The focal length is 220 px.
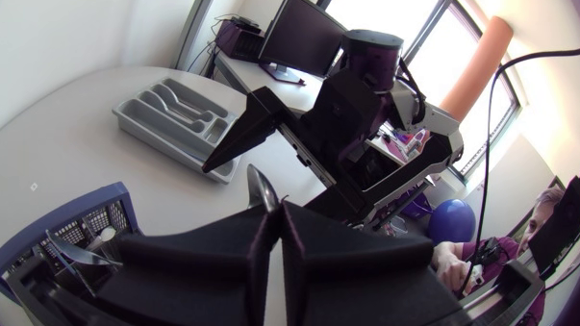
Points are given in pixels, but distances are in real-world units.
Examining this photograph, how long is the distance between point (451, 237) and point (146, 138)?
9.583 ft

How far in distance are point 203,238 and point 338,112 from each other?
5.62 inches

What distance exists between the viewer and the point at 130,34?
23.69 inches

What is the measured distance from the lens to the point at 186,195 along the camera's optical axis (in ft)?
1.430

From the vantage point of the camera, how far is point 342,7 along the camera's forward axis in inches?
70.05

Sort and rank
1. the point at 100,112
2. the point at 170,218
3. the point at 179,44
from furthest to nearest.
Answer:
1. the point at 179,44
2. the point at 100,112
3. the point at 170,218

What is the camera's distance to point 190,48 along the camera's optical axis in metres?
0.764

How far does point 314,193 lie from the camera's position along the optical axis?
0.683 m

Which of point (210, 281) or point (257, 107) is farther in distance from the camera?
point (257, 107)

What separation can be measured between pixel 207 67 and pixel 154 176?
117.8 cm

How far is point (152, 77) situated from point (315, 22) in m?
1.015

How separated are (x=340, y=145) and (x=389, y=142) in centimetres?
167.6

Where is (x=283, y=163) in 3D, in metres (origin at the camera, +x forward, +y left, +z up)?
(0.717, 0.022, 0.000)

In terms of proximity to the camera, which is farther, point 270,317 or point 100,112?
point 100,112

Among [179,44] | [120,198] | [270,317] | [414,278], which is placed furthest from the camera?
[179,44]

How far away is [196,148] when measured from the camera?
533 millimetres

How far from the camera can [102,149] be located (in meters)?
0.369

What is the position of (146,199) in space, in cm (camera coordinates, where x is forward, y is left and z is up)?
(37.2, 29.0, -8.0)

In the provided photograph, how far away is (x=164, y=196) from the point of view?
0.403 metres

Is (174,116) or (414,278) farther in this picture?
(174,116)

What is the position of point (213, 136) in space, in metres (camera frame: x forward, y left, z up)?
(0.606, 0.224, 0.077)

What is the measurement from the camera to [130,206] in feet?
0.622

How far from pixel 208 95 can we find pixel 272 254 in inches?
24.59
